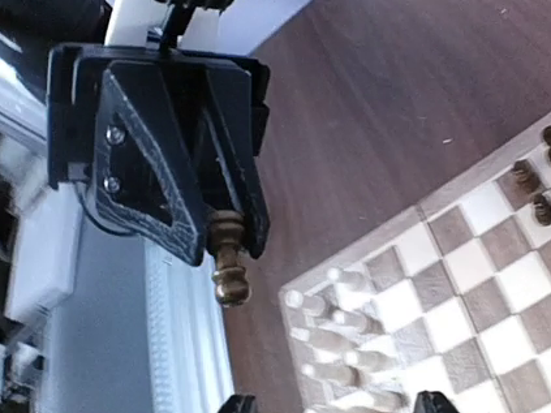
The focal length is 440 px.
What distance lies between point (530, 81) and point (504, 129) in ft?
0.17

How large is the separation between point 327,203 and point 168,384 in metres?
0.28

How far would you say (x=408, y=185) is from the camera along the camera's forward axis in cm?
36.3

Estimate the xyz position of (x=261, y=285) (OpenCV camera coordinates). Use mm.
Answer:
(-15, 79, 439)

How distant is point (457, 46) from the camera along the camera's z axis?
38.1 cm

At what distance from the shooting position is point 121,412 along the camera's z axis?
0.52 m

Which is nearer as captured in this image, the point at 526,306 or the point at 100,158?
the point at 100,158

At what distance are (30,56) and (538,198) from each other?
0.30m

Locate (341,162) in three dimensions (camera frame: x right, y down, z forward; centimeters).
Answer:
(6.5, -4.4, 43.0)

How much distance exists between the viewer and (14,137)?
0.73 metres

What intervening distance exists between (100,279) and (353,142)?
500 mm

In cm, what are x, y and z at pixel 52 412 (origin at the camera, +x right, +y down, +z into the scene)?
(-40.4, 36.6, 66.8)

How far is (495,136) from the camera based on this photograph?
0.32 m

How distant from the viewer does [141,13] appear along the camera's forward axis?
6.68 inches

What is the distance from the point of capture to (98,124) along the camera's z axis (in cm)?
16.2

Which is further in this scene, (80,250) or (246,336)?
(80,250)

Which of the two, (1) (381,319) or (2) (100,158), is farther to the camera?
(1) (381,319)

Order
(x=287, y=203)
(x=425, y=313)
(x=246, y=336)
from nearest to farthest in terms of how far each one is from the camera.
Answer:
(x=425, y=313), (x=246, y=336), (x=287, y=203)

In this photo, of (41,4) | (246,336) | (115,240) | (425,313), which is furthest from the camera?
(115,240)

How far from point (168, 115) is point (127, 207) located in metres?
0.04

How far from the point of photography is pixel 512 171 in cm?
27.5

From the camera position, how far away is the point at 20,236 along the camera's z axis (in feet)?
3.28

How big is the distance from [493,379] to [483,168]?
0.485ft
